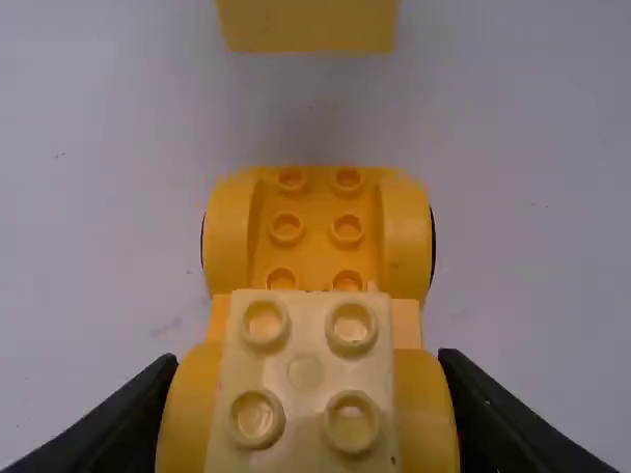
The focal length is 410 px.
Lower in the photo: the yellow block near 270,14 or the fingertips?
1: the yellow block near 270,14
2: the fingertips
2: the fingertips
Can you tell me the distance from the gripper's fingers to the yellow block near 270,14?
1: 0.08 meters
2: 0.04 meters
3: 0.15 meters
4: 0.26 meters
1: 0.08 meters
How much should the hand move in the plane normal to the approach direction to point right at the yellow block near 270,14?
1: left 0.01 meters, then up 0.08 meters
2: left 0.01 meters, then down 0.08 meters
1: left 0.01 meters, then up 0.08 meters
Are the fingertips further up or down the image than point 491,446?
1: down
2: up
2: up
